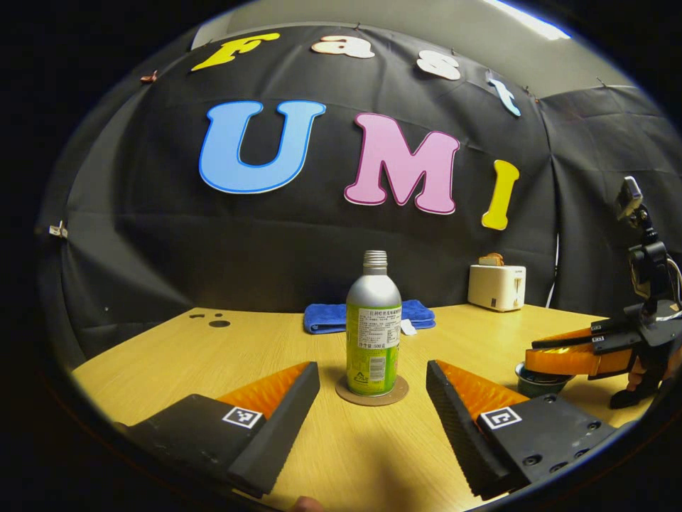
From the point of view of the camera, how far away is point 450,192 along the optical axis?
2.039 feet

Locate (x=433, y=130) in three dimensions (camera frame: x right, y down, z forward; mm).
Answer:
(285, -471, 592)

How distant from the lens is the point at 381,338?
0.217 meters

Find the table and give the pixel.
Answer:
(153,369)

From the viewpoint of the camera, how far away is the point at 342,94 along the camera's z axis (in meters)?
0.530

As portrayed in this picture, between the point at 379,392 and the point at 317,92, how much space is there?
0.805 m

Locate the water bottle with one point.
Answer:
[373,327]

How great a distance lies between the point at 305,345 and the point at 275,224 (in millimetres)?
336

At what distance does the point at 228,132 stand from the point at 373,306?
62.5cm

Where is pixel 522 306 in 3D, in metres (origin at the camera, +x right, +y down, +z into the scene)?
(0.627, 0.204, 0.589)

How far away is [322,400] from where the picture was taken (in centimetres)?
21.6

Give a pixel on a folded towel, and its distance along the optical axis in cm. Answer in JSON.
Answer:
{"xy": [325, 318], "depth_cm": 48.0}

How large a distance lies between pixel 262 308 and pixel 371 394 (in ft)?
1.436

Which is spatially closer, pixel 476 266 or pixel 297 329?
pixel 297 329

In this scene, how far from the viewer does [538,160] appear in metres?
0.621

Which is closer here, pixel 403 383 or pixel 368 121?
pixel 403 383

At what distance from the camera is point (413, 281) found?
0.652 meters

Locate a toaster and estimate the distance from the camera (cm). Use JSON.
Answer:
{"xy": [497, 285], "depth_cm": 58.8}

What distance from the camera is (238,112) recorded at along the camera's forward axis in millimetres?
482

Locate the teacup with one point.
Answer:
[539,380]

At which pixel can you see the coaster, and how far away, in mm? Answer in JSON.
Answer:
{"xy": [374, 400], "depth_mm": 212}

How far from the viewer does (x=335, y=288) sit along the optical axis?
0.596 metres
